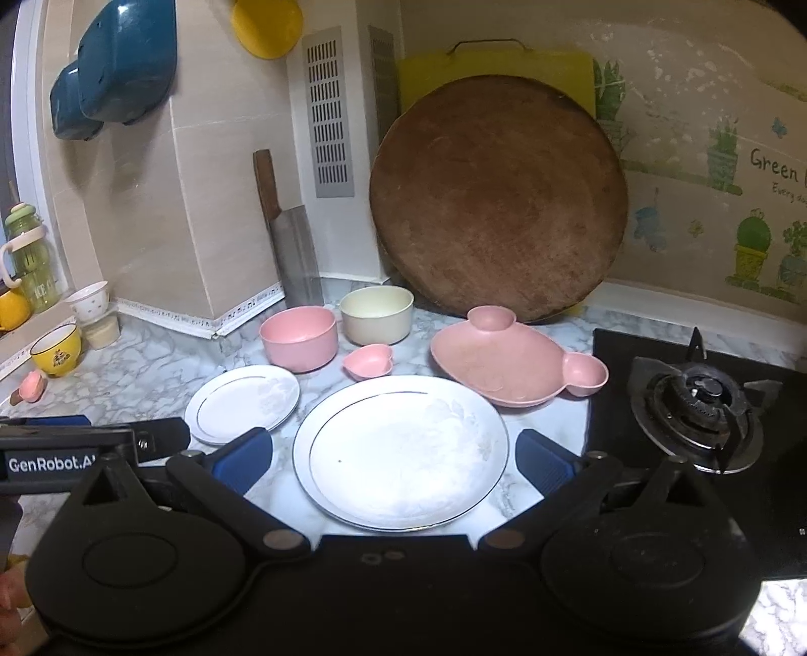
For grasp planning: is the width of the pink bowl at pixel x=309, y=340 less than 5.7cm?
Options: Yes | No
No
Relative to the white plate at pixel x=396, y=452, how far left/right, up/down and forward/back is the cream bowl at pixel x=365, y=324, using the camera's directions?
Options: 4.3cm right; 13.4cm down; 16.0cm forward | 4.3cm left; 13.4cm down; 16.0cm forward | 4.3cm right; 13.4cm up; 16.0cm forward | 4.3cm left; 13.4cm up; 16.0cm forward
4.3cm left; 13.4cm up; 16.0cm forward
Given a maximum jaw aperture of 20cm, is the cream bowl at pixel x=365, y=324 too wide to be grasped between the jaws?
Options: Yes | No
No
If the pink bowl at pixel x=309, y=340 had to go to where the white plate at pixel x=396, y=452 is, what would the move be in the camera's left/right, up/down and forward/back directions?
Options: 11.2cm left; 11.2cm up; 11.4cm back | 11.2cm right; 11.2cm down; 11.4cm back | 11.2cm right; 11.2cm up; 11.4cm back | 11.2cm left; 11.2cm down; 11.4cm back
11.2cm right; 11.2cm down; 11.4cm back
